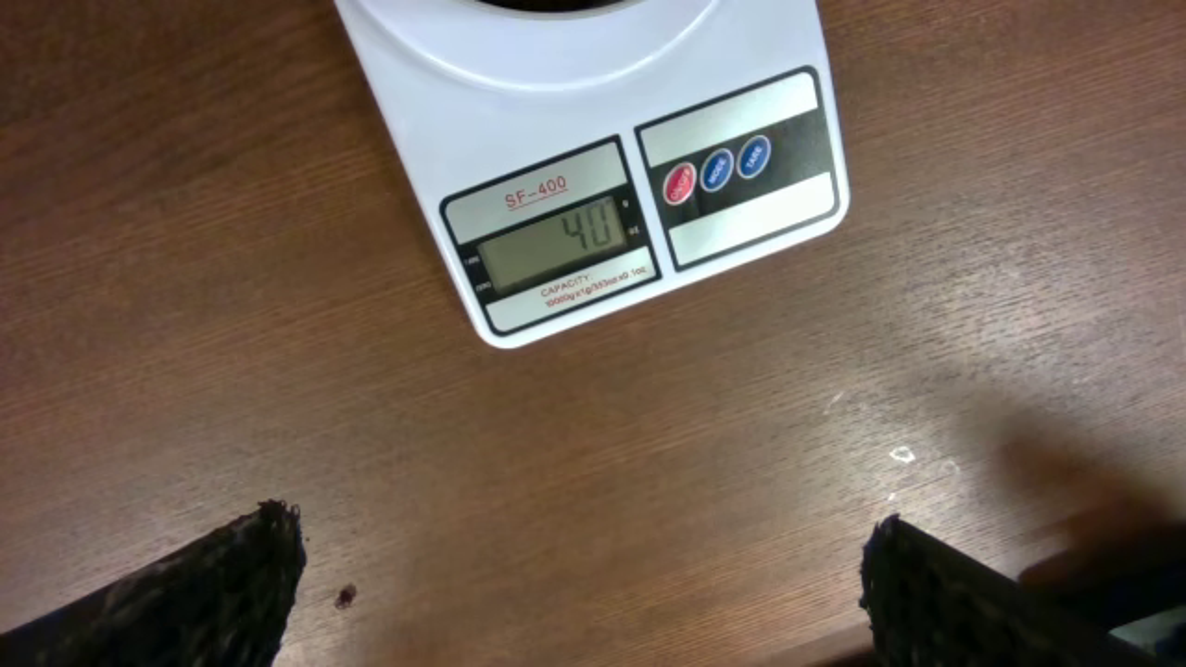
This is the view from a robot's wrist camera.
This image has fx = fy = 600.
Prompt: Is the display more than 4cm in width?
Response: no

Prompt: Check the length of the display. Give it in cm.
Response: 5.2cm

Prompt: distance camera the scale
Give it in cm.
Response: 21.0cm

